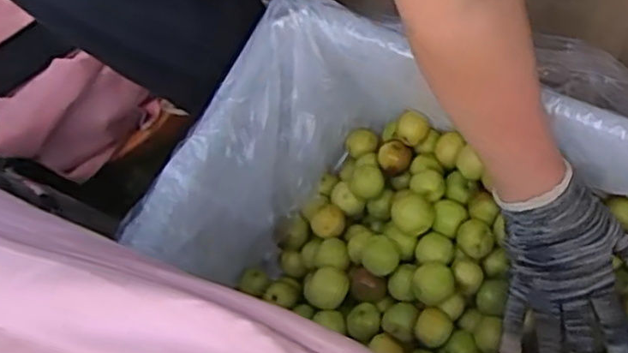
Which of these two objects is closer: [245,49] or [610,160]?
[610,160]

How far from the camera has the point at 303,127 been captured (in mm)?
563

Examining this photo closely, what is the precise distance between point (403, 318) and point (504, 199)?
0.14m

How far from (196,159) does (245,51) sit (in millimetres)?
95

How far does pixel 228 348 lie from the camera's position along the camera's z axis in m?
0.34

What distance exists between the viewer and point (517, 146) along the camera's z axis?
16.47 inches

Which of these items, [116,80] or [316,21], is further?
[116,80]

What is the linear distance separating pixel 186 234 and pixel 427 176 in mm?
209

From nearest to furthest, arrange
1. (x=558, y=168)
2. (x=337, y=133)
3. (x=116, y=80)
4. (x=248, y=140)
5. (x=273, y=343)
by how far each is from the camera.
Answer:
(x=273, y=343) < (x=558, y=168) < (x=248, y=140) < (x=337, y=133) < (x=116, y=80)

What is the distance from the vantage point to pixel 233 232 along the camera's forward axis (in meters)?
0.58

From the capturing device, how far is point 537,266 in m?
0.48

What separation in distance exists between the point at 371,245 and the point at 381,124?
0.431ft

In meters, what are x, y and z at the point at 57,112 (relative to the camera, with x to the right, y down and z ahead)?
(-0.227, -0.057, 0.657)

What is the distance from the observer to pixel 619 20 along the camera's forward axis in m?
0.71

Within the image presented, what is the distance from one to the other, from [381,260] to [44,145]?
13.50 inches

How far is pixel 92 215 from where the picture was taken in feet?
1.82

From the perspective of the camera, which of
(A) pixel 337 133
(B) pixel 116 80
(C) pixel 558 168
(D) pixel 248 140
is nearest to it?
(C) pixel 558 168

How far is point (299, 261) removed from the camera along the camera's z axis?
25.55 inches

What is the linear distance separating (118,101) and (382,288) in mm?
322

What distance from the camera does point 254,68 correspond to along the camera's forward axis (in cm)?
53.6

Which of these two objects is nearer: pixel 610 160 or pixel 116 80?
pixel 610 160

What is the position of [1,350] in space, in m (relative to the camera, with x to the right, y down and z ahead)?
(-0.160, 0.092, 0.376)

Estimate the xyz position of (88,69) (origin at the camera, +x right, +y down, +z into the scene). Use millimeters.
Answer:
(-203, -98, 667)
